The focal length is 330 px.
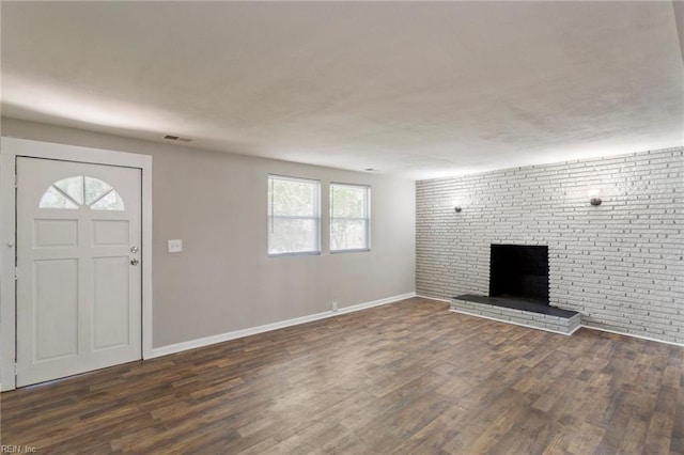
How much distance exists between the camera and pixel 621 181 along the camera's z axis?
4.46m

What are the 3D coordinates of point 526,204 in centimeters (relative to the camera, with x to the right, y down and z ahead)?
(299, -37, 535)

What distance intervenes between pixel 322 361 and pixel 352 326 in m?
1.31

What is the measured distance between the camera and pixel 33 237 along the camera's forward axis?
309 centimetres

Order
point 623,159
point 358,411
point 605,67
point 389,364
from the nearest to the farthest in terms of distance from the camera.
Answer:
point 605,67
point 358,411
point 389,364
point 623,159

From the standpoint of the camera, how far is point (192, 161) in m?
4.04

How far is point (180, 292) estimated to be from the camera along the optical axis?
12.9ft

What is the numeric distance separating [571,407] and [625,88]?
8.08 ft

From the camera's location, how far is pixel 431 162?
5.04 metres

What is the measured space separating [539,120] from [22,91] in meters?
4.15

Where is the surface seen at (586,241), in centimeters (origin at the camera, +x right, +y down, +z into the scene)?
(353, 21, 475)

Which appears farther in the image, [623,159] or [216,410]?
[623,159]

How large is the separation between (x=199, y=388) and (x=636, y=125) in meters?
4.80

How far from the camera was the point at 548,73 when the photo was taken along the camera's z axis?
211 centimetres

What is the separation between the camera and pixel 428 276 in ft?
22.2

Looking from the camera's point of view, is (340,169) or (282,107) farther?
(340,169)

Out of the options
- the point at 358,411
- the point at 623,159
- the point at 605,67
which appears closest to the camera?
the point at 605,67

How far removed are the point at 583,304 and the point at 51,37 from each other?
6254 mm

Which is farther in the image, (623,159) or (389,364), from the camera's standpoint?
(623,159)

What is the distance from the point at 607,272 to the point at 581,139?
2.10 m

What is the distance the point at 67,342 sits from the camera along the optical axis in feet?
10.6

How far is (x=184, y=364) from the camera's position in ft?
11.5

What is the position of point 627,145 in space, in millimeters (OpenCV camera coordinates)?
(3468, -992, 3994)
